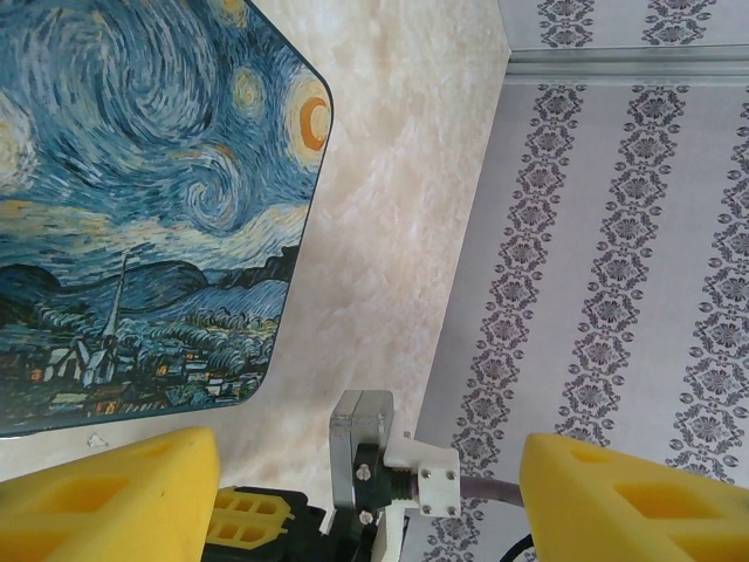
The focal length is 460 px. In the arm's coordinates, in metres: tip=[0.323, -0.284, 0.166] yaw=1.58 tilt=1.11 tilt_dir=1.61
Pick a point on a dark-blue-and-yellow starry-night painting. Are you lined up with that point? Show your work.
Dark-blue-and-yellow starry-night painting: pixel (165, 123)
Where the gripper would land if lowered straight down: (123, 358)
Error right in the picture ≈ 0.026 m
Error up in the picture ≈ 0.059 m
Picture right, in the arm's axes = (cos(yaw), sin(yaw)) = (cos(1.58), sin(1.58)) = (-0.009, 1.000)
Picture up, in the arm's axes = (-sin(yaw), cos(yaw)) = (-1.000, -0.009)
Move = error right × picture right + error up × picture up = 0.026 × (-0.009, 1.000) + 0.059 × (-1.000, -0.009) = (-0.059, 0.025) m
New position = tip + move = (0.323, -0.284) + (-0.059, 0.025) = (0.264, -0.259) m
Distance to move = √((-0.059)² + 0.025²) = 0.064 m
Lined up (within 0.02 m)? 0.064 ≥ 0.02, so no
